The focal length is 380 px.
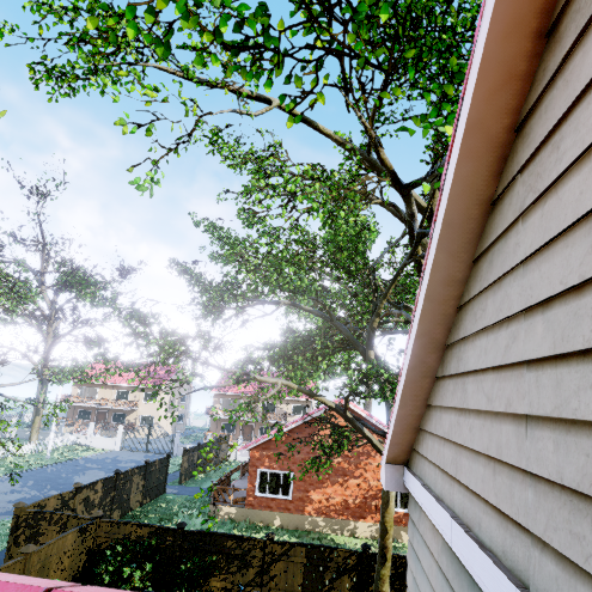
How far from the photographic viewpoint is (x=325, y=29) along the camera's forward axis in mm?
6255

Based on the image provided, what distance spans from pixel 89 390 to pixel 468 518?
194ft

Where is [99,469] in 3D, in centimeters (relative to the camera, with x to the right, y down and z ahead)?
(-1596, 1425, 3042)

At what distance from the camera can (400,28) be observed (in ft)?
21.5

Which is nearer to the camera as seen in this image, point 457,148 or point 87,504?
point 457,148

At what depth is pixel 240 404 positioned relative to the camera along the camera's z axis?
8.00 metres

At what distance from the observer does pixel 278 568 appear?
1175cm

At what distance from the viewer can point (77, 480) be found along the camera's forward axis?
26768mm

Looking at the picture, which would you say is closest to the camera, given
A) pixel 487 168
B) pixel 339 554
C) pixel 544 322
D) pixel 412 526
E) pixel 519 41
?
pixel 544 322

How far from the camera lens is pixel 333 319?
43.6 ft

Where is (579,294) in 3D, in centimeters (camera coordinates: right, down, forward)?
(107, 0, 144)

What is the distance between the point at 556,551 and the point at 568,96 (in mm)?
1838

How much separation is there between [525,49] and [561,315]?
1323mm

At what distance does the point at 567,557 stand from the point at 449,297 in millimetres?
1820

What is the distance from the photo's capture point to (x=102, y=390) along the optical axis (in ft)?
170

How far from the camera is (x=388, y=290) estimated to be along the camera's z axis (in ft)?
37.4

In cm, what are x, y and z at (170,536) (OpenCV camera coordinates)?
(-421, 812, 1236)

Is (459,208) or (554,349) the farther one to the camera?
(459,208)

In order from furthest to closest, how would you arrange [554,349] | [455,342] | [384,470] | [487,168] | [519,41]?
[384,470] > [455,342] > [487,168] > [519,41] > [554,349]

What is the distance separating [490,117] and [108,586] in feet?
45.4

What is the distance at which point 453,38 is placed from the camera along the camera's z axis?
1206 cm

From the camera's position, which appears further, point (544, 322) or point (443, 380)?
point (443, 380)

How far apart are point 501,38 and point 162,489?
27764 millimetres
